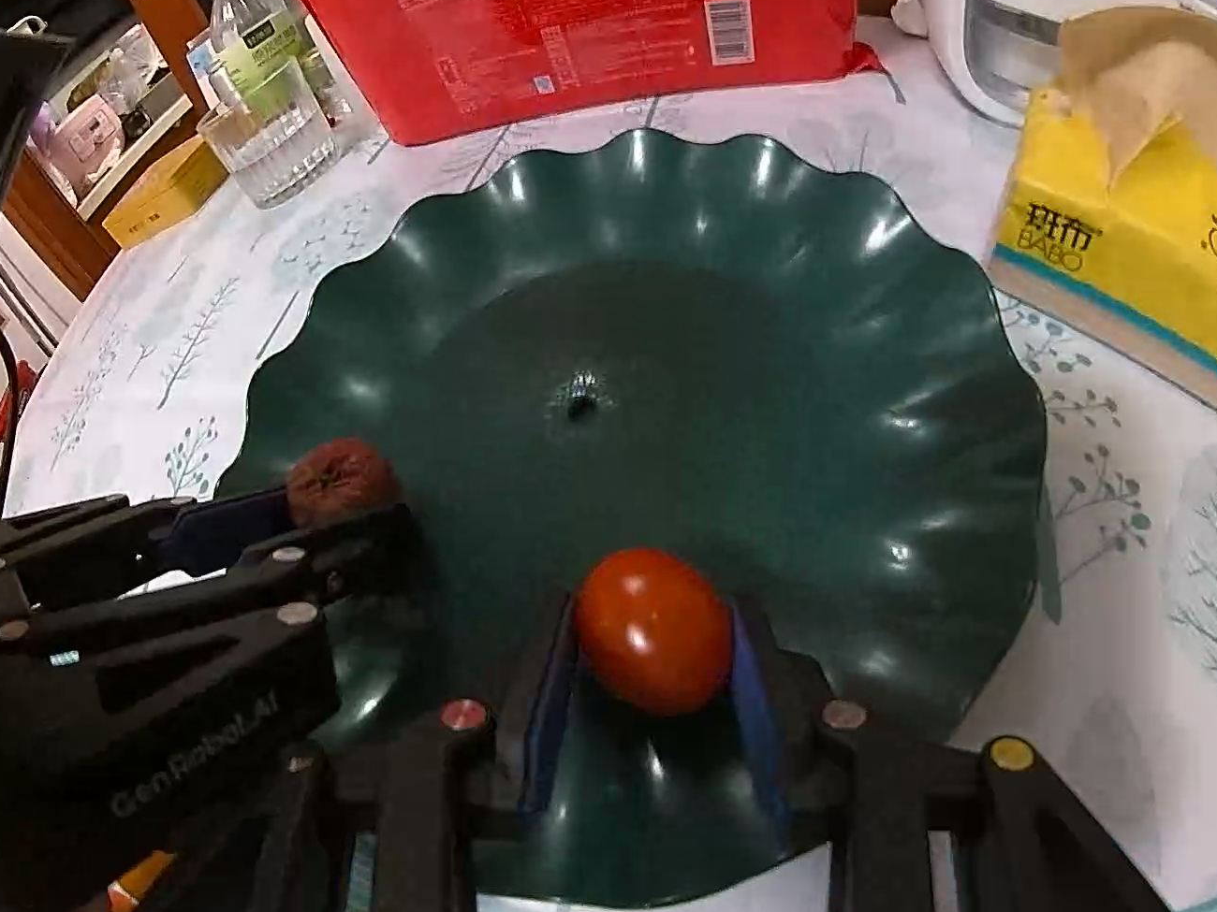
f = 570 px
Going from the green leaf-shaped plate at (722, 356) to the glossy red tomato at (649, 622), what are the camera-frame left/right, up/down and forward/back distances?
[A] 2.1 cm to the left / 6.1 cm up / 5.7 cm back
[B] 2.1 cm to the left / 6.1 cm down / 5.7 cm back
[C] 2.1 cm to the right / 6.1 cm up / 5.7 cm back
[D] 2.1 cm to the right / 6.1 cm down / 5.7 cm back
Answer: [B]
Is the glossy red tomato at (649, 622) wider than 4.7 cm in width?
[A] Yes
[B] No
Answer: [B]
